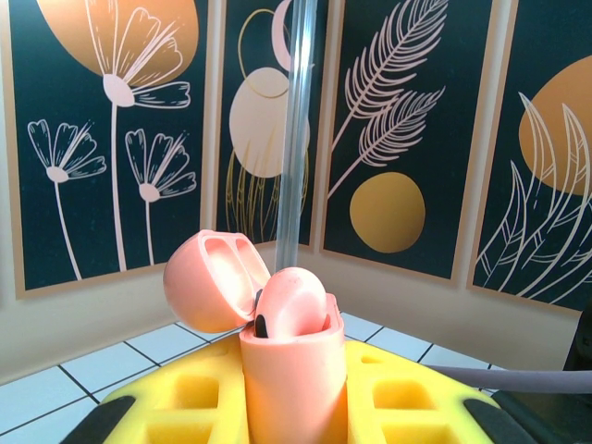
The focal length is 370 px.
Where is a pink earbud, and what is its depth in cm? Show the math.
Pixel: (290, 309)
Edges: (256, 302), (326, 302)
Apparent span = 326 - 256 = 70 px
Actual span ≈ 1.4 cm
Depth = focal length × actual span / apparent span = 370 × 1.4 / 70 = 7.4 cm
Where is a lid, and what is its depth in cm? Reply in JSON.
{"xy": [200, 296], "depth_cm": 7.1}
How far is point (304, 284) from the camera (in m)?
0.072
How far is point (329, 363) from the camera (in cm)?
6.5
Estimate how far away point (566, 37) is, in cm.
59.3
